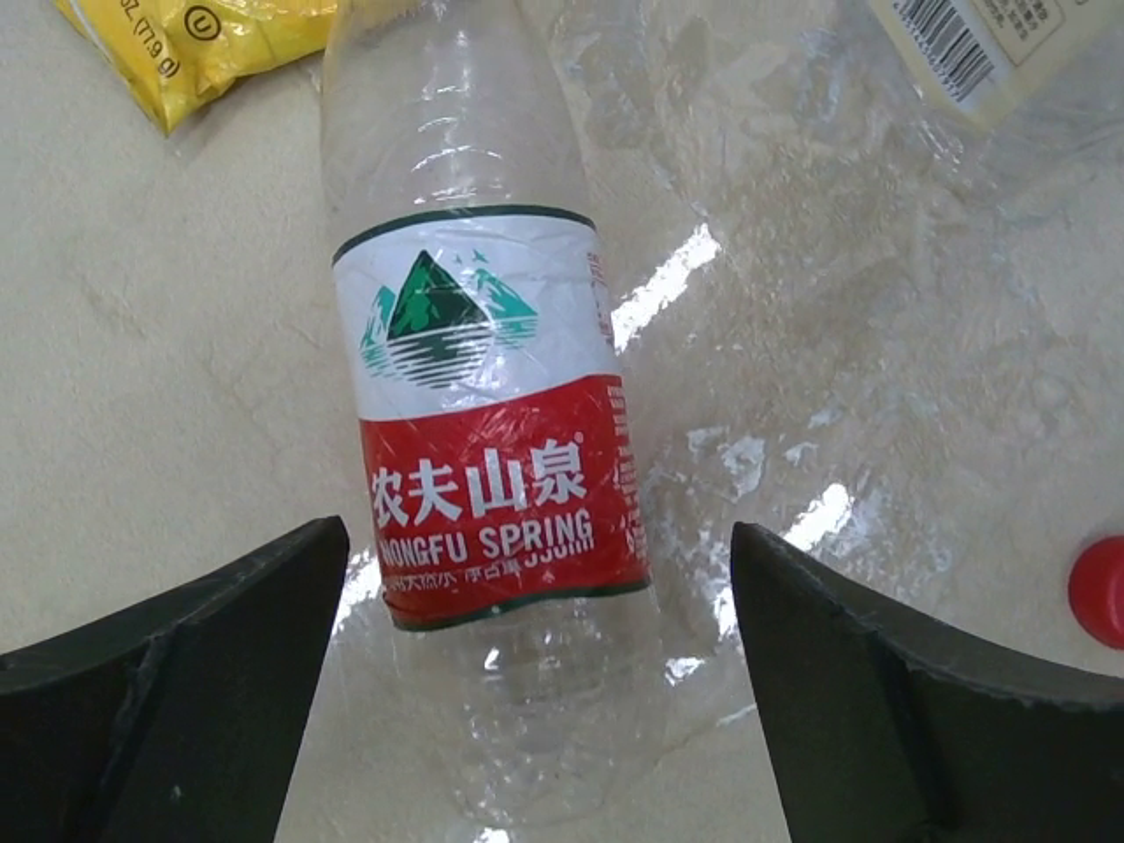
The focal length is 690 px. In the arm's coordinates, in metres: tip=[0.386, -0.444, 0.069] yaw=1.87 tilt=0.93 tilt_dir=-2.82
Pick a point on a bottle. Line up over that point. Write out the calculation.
Bottle: pixel (497, 452)
Going straight down, the gripper lands at: (535, 539)
Error right in the image ≈ -0.007 m
Error up in the image ≈ 0.018 m
Image right, in the arm's axes = (cos(yaw), sin(yaw)) = (cos(1.87), sin(1.87)) = (-0.295, 0.956)
Image up, in the arm's axes = (-sin(yaw), cos(yaw)) = (-0.956, -0.295)
Move = error right · image right + error up · image up = -0.007 · (-0.295, 0.956) + 0.018 · (-0.956, -0.295) = (-0.015, -0.012) m
Goal = tip + move = (0.386, -0.444) + (-0.015, -0.012) = (0.371, -0.456) m
Distance to move = √((-0.015)² + (-0.012)²) = 0.019 m
Already lined up (within 0.02 m)? 0.019 < 0.02, so yes
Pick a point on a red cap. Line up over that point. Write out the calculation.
Red cap: pixel (1098, 571)
Going straight down, the gripper lands at: (535, 539)
Error right in the image ≈ 0.155 m
Error up in the image ≈ -0.013 m
Image right, in the arm's axes = (cos(yaw), sin(yaw)) = (cos(1.87), sin(1.87)) = (-0.295, 0.956)
Image up, in the arm's axes = (-sin(yaw), cos(yaw)) = (-0.956, -0.295)
Move = error right · image right + error up · image up = 0.155 · (-0.295, 0.956) + (-0.013) · (-0.956, -0.295) = (-0.033, 0.152) m
Goal = tip + move = (0.386, -0.444) + (-0.033, 0.152) = (0.353, -0.292) m
Distance to move = √((-0.033)² + 0.152²) = 0.156 m
Already lined up (within 0.02 m)? 0.156 ≥ 0.02, so no
